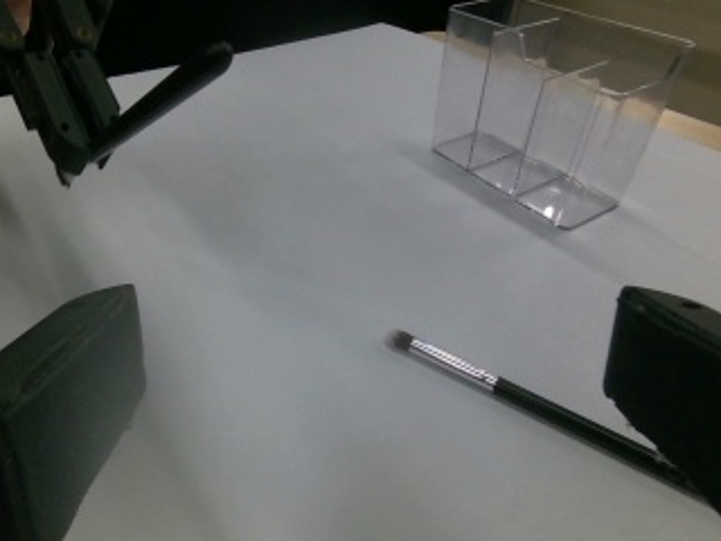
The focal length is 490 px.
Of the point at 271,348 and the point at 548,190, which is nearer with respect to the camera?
the point at 271,348

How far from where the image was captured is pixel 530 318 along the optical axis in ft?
0.811

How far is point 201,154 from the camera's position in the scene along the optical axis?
14.39 inches

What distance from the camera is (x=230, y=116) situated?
0.416m

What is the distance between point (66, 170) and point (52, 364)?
0.458 ft

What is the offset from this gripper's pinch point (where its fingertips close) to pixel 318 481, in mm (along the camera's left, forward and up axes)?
(18, 69, -72)

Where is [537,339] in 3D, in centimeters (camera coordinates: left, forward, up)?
(-8.4, 23.8, -3.3)

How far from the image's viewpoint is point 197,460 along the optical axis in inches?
7.28

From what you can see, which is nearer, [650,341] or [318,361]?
[650,341]

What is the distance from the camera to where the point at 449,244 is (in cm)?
29.1

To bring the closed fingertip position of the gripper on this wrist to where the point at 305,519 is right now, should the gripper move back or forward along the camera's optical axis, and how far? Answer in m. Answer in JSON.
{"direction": "forward", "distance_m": 0.058}

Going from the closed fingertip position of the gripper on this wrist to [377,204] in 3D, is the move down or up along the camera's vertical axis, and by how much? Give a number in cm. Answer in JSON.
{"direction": "up", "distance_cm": 5.0}

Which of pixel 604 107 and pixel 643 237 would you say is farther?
pixel 643 237

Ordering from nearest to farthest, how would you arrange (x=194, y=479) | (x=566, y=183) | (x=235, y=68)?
1. (x=194, y=479)
2. (x=566, y=183)
3. (x=235, y=68)

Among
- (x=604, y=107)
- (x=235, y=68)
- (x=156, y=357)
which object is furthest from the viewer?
(x=235, y=68)

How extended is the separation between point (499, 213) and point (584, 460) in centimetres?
16.5

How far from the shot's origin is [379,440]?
195 millimetres

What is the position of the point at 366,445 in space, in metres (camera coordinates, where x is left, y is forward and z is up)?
(-0.002, 0.193, -0.069)

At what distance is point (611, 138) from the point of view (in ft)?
0.884

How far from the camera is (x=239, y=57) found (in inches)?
20.82

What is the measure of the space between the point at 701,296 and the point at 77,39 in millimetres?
313

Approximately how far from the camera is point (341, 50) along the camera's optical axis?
54.9 cm

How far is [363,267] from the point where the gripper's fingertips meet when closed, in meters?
0.161

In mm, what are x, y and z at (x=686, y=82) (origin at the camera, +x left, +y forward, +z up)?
(-846, 1319, 491)

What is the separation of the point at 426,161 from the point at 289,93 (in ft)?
0.556

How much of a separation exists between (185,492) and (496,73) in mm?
275

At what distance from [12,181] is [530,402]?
0.360 metres
